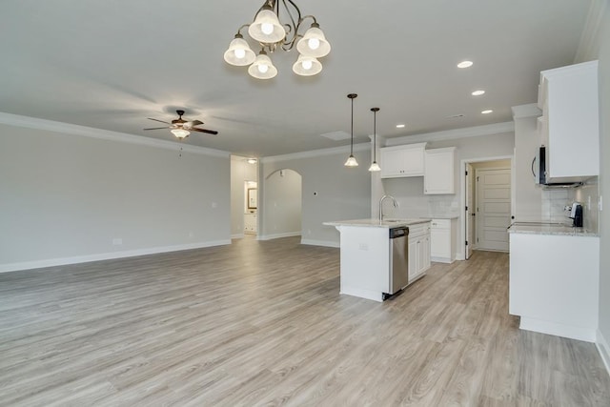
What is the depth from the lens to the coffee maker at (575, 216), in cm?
324.2
